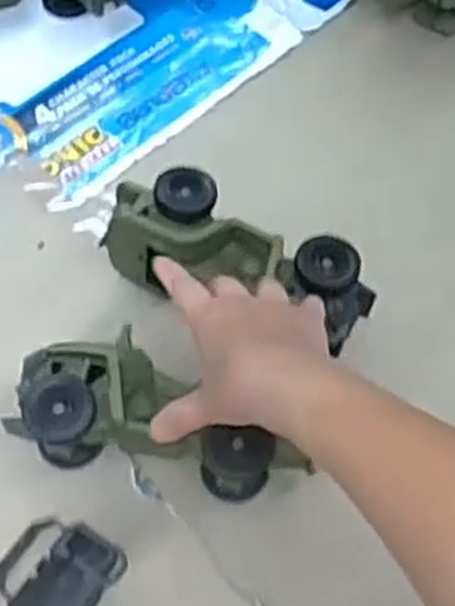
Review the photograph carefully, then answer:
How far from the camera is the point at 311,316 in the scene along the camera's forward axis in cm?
58.4

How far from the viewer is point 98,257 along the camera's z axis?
744mm

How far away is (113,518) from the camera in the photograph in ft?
2.162

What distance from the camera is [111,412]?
608mm

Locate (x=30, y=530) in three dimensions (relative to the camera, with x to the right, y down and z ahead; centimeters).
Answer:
(-12.7, 14.7, 63.4)

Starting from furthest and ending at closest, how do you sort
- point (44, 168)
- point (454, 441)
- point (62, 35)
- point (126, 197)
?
point (62, 35) → point (44, 168) → point (126, 197) → point (454, 441)

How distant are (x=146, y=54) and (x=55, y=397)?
0.379 metres

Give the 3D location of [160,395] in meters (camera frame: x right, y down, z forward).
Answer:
(-0.044, 0.060, 0.635)

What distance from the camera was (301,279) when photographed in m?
0.672

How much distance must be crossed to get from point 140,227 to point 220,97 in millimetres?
197

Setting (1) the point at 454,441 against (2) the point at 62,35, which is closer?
(1) the point at 454,441

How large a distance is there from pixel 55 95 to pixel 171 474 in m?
0.357

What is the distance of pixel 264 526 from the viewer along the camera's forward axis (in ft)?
2.132

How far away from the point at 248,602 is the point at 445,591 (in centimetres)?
23.5

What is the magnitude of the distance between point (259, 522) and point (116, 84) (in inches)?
15.89

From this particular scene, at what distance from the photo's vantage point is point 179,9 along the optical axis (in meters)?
0.898

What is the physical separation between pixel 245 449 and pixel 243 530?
0.075 metres

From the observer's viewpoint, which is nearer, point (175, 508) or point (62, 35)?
point (175, 508)

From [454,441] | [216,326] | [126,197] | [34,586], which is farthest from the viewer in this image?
[126,197]

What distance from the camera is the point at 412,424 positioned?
0.459 meters

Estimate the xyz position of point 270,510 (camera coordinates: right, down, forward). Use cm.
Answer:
(2.9, 13.7, 65.2)

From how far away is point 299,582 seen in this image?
2.048ft

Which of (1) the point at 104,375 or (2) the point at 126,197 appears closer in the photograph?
(1) the point at 104,375
